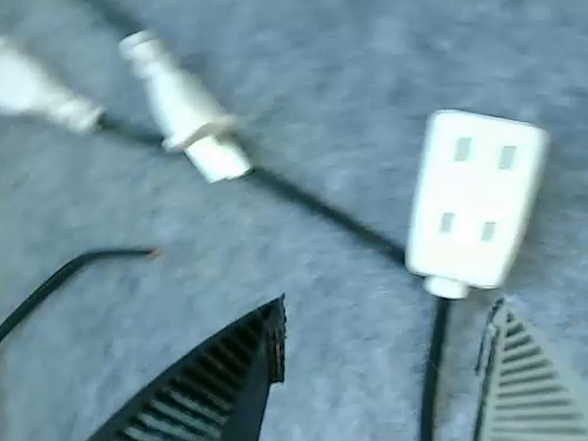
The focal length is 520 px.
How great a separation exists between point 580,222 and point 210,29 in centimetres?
12.8

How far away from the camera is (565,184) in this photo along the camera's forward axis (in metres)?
0.16

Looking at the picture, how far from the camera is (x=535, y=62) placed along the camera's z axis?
0.15 m

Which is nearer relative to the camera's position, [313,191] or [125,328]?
[313,191]

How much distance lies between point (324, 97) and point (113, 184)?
0.08 metres

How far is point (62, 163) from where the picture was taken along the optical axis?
0.20 metres

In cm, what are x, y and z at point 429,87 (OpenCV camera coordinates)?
(4.0, -3.9, 15.8)

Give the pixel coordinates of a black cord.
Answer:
(434, 372)

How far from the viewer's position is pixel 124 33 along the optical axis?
6.88 inches

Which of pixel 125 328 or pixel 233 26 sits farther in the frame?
pixel 125 328

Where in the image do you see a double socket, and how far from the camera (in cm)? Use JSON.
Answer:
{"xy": [474, 201], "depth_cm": 15.2}

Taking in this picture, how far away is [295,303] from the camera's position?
0.19 metres

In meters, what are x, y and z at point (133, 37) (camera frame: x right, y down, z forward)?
(-0.051, -0.058, 0.174)

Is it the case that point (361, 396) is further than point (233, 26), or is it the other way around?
point (361, 396)

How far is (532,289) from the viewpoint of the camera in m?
0.17

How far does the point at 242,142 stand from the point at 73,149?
0.06 meters

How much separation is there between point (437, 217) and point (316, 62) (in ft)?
0.20

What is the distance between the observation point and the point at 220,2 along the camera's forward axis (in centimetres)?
16.4

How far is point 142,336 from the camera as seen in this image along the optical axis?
0.688 feet
